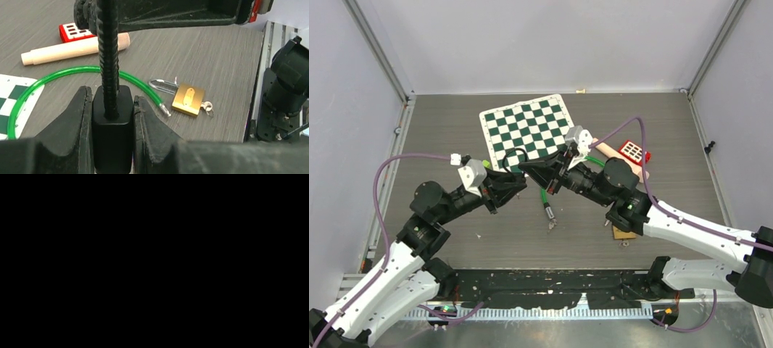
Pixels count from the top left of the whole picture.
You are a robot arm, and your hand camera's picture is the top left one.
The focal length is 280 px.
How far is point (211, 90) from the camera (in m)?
0.571
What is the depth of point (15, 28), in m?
0.685
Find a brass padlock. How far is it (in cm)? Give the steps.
Position in the image: (188, 98)
Opposite edges: (173, 95), (201, 104)
Size in pixels = √((201 − 173)² + (104 − 95)²) = 29 px
Physical size ≈ 5.4 cm
Depth = focal length × physical size ÷ size in pixels = 280 × 5.4 ÷ 29 = 52.1 cm
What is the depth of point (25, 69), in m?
0.586
